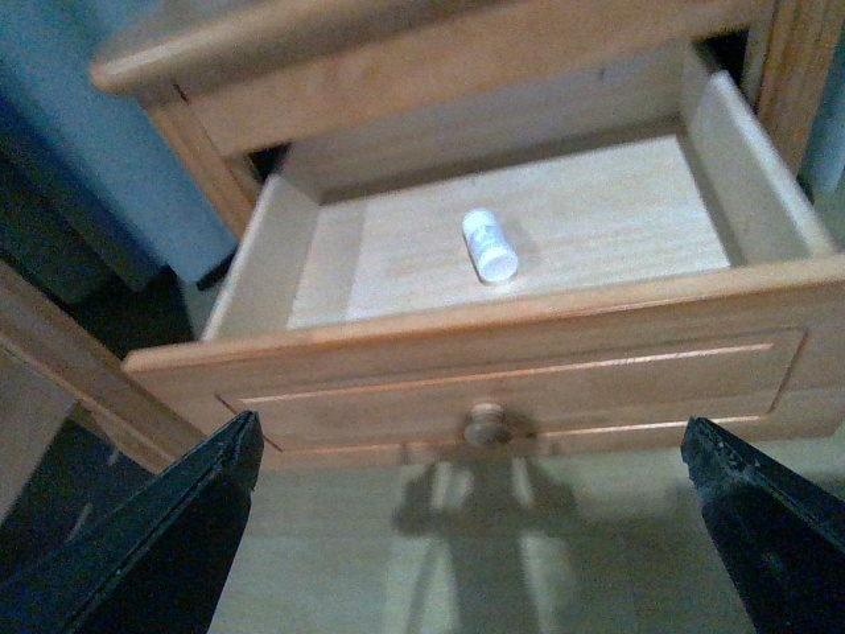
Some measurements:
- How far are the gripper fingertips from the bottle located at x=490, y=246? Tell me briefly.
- I estimate 11.5 in.
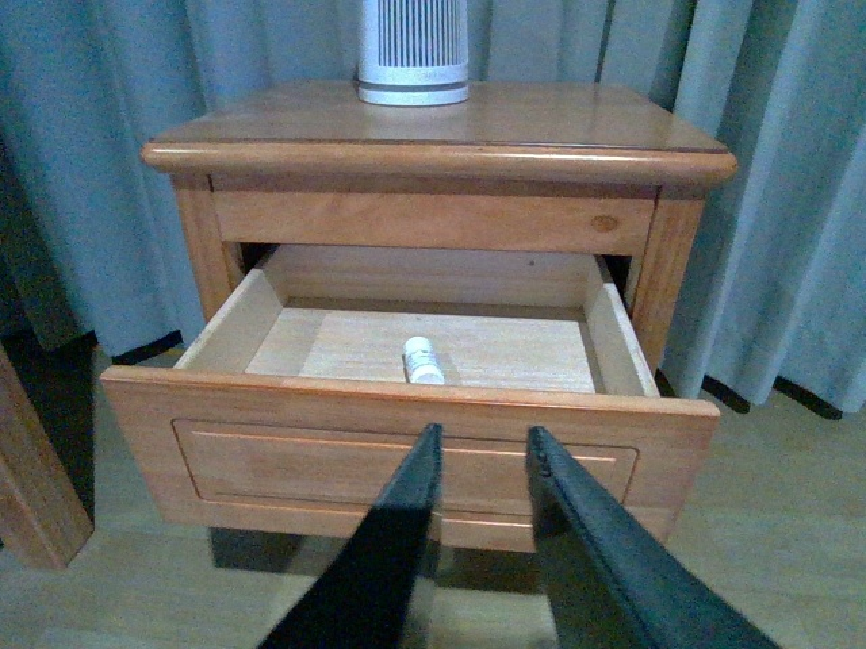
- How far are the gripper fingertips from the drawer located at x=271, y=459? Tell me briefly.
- I estimate 11.5 in.
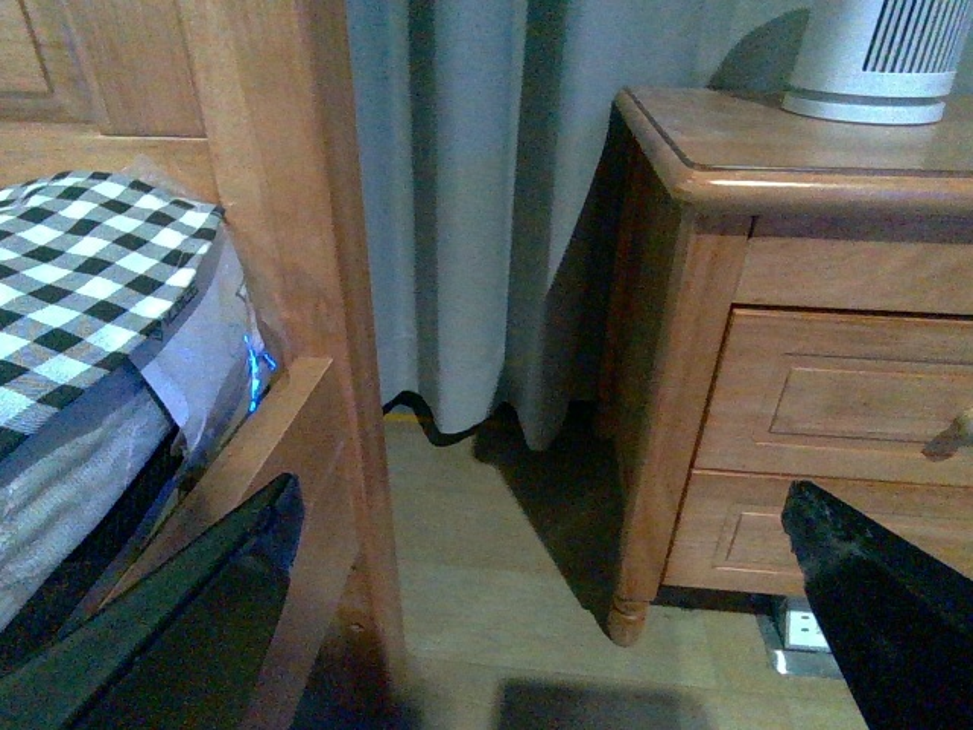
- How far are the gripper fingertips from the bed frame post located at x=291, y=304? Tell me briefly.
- I estimate 10.7 in.
